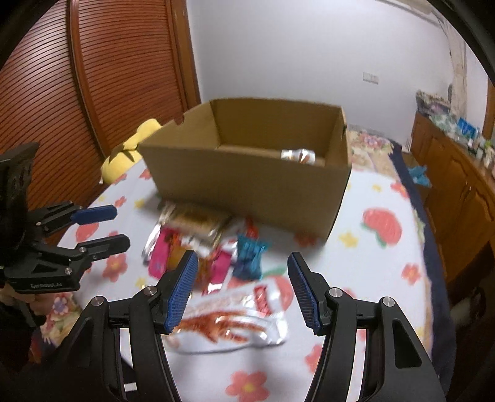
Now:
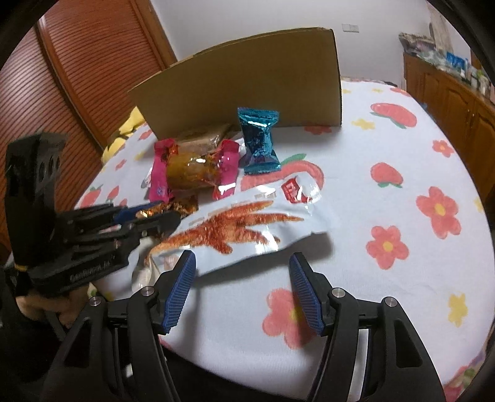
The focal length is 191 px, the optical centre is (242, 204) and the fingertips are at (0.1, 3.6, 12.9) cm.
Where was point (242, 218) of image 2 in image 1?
[225, 322]
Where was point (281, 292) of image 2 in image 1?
[242, 373]
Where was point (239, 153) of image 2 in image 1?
[231, 260]
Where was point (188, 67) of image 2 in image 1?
[201, 155]
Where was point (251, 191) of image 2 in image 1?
[234, 293]
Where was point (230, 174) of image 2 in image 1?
[220, 276]
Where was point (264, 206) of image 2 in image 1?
[241, 314]
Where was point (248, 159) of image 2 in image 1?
[238, 267]
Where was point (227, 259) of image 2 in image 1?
[210, 348]
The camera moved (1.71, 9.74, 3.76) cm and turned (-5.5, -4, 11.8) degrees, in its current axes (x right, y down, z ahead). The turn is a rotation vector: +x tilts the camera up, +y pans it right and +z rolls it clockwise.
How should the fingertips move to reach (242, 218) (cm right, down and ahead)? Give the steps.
In image 1: (225, 322)
Lens distortion: too large to triangulate
Depth ≈ 14.0 cm
Right of the camera = (x − centre x) × depth / focal length = (242 − 242) × 14.0 / 191 = 0.0 cm
Down from the camera = (y − centre y) × depth / focal length = (218 − 204) × 14.0 / 191 = 1.0 cm
Offset = (right, down, depth) − fingertips = (0.0, 1.0, 14.0) − (0.1, 3.6, 12.9) = (-0.1, -2.6, 1.1) cm
Would the fingertips close on that exact spot? no
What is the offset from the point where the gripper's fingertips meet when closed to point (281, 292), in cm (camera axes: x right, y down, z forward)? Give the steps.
In image 1: (242, 373)
Lens distortion: too large to triangulate
Depth ≈ 11.5 cm
Right of the camera ≈ 2.5 cm
Down from the camera ≈ 5.8 cm
Offset = (right, down, depth) − fingertips = (2.5, 5.8, 11.5) − (0.1, 3.6, 12.9) = (2.4, 2.2, -1.4) cm
Would the fingertips close on that exact spot? maybe
